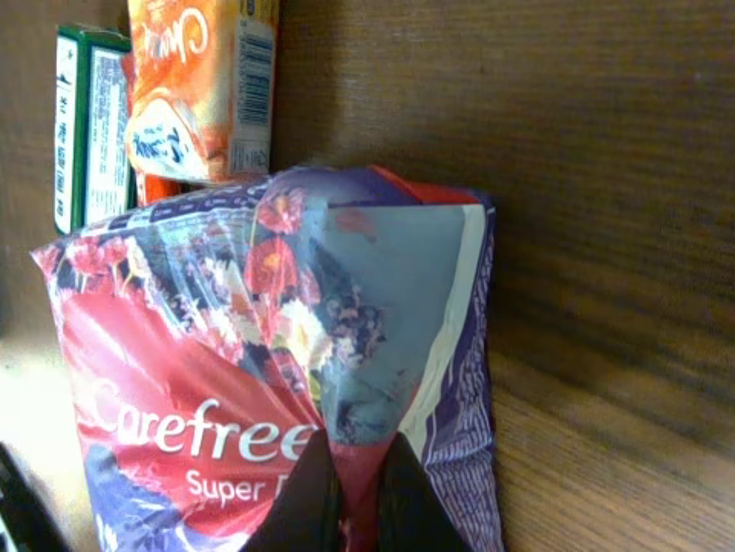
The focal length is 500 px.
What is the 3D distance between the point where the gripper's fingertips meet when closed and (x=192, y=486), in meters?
0.041

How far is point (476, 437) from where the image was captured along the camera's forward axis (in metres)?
0.112

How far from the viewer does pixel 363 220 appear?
0.079m

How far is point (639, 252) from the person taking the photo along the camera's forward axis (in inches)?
3.78

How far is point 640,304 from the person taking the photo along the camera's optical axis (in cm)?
9.7

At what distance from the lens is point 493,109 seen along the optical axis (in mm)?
111

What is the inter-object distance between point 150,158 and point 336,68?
0.068 metres

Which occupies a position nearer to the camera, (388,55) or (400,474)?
(400,474)

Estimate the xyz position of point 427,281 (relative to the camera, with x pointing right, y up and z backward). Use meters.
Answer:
(0.010, -0.001, -0.084)

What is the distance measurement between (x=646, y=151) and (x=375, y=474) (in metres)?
0.076

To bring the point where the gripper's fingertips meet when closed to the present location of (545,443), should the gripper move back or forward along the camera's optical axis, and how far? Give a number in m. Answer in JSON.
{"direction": "forward", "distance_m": 0.019}

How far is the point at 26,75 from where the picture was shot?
12.54 inches

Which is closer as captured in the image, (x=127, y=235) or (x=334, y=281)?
(x=334, y=281)

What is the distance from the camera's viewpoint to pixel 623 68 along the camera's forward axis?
0.093 m

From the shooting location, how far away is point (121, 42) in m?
0.203

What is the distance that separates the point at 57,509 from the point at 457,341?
0.461m

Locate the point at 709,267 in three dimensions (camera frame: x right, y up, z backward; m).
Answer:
(0.061, 0.001, -0.089)

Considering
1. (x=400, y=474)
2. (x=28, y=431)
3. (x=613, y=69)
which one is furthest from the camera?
(x=28, y=431)

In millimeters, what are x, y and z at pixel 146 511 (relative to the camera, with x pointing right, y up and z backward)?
(-52, -55, -115)

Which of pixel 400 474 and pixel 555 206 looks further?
pixel 555 206

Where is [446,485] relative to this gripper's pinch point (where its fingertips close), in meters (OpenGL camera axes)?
(0.018, -0.009, -0.010)

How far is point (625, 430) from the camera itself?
0.102m

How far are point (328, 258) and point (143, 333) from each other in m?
0.058

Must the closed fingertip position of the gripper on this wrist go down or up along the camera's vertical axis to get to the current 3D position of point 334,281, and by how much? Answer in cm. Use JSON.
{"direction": "up", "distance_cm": 3.4}

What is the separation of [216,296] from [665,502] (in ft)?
0.323

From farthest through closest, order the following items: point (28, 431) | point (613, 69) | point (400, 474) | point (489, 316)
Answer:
point (28, 431) → point (489, 316) → point (613, 69) → point (400, 474)

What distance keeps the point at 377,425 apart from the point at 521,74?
0.079 m
